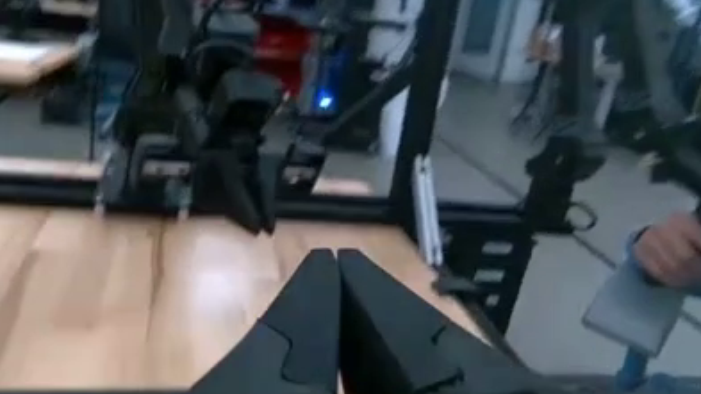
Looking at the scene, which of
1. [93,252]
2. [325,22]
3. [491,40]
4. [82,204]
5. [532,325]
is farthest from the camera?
[491,40]

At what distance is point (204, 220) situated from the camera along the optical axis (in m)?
0.760

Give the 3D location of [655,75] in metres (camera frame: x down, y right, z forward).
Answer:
(-0.153, 0.380, 0.763)

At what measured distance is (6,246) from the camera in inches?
23.83

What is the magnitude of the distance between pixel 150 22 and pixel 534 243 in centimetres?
65.0

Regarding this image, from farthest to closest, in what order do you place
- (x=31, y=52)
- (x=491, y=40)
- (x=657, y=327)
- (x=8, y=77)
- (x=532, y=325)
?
(x=491, y=40) > (x=532, y=325) > (x=31, y=52) > (x=8, y=77) > (x=657, y=327)

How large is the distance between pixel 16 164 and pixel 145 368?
0.507 m

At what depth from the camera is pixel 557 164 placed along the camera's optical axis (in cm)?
89.1

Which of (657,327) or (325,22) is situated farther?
(325,22)

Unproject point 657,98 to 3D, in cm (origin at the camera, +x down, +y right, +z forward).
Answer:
(-12.2, 37.7, 75.5)

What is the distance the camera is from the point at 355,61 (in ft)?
12.309

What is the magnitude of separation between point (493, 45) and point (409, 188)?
161.36 inches

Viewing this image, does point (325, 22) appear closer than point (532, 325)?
No

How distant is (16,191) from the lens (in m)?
0.715

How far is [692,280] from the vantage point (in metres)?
0.749

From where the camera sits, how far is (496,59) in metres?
4.645

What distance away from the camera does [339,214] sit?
33.31 inches

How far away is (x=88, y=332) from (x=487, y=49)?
14.825ft

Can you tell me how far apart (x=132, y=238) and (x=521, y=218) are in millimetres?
574

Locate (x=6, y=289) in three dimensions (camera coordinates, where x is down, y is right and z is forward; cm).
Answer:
(9.2, -33.9, 53.5)

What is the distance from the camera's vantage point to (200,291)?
0.597m

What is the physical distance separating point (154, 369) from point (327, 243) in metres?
0.332

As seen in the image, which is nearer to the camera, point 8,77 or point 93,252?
point 93,252
